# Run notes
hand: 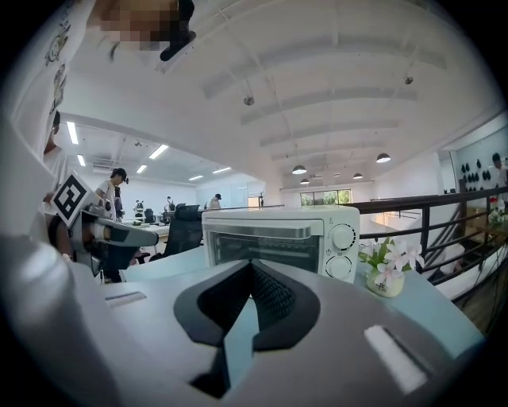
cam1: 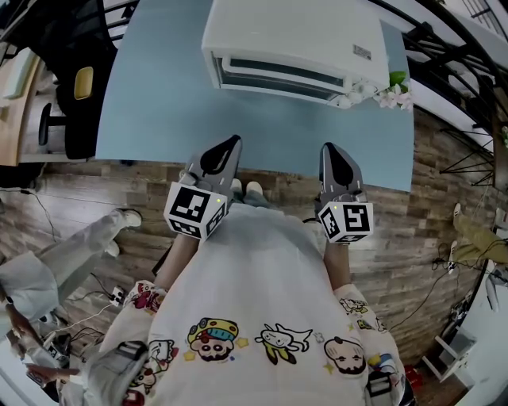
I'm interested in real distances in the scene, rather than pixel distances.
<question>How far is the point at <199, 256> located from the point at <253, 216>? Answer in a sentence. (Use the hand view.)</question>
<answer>As the crow flies, the point at <199, 256> to the point at <253, 216> is 0.6m.</answer>
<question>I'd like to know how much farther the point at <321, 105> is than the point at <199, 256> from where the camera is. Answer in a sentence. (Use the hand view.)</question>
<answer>From the viewpoint, the point at <321, 105> is farther than the point at <199, 256> by approximately 1.8m.</answer>
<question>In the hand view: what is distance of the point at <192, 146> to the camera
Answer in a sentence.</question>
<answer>By my estimate, the point at <192, 146> is 2.0m from the camera.</answer>
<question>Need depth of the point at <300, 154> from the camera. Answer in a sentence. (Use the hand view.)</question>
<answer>The depth of the point at <300, 154> is 4.5m.</answer>
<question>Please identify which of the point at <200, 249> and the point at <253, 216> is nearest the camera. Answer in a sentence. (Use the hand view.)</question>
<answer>Measured from the camera, the closer of the point at <200, 249> and the point at <253, 216> is the point at <253, 216>.</answer>
